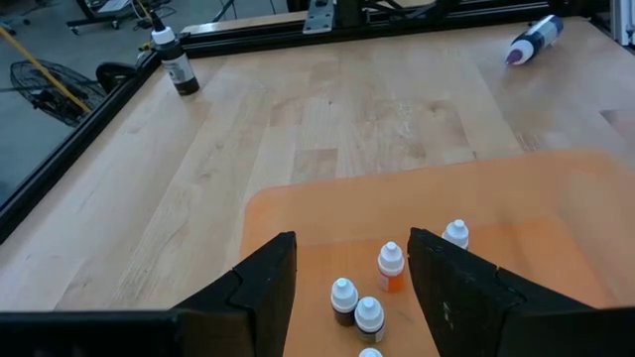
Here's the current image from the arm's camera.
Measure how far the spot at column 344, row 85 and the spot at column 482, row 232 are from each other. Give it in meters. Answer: 0.280 m
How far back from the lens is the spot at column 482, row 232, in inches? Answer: 10.3 in
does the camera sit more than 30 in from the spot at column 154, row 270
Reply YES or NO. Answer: NO
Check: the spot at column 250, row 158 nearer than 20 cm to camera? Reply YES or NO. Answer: NO
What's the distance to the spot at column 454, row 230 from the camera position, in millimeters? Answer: 217 mm
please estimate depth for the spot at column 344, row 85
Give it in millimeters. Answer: 455 mm
